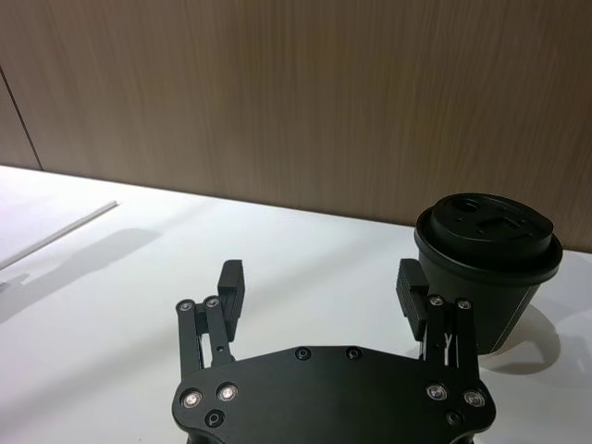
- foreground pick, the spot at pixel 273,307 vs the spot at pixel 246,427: spot at pixel 246,427
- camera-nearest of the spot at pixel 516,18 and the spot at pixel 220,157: spot at pixel 516,18
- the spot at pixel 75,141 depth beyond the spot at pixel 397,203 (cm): 11.0
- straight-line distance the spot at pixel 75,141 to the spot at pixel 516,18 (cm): 55.8
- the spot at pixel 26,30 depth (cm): 45.7
